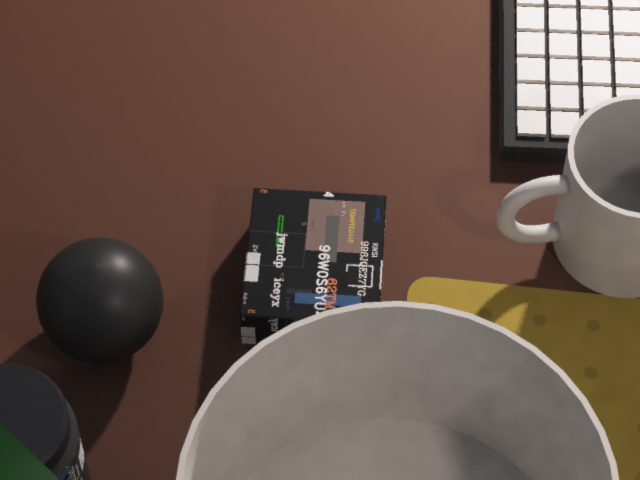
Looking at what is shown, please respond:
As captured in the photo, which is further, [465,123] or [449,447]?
[465,123]

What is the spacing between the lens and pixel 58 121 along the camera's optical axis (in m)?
1.09

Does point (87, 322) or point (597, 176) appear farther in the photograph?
point (597, 176)

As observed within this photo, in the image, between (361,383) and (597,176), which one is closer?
(361,383)

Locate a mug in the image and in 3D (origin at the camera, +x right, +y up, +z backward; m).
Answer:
[580, 215], at (0.137, 0.013, -0.982)

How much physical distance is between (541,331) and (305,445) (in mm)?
145

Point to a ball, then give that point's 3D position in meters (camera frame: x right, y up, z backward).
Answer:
(99, 300), at (-0.112, -0.031, -0.951)

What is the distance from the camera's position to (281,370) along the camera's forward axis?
0.90 metres

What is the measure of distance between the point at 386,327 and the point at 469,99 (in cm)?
23.6

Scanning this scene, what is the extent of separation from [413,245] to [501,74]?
0.402ft

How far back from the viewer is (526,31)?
1.10m

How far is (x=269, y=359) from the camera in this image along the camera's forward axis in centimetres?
88.9

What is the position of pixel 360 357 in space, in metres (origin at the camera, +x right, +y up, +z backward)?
(0.020, -0.058, -0.925)

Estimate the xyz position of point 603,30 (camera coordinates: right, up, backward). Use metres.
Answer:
(0.167, 0.123, -1.101)

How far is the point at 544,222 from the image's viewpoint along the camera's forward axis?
3.443 feet

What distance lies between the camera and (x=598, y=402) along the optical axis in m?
0.99

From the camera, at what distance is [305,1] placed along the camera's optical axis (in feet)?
3.72

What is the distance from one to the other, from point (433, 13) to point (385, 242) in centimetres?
16.6

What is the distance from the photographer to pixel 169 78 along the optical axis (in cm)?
110.4
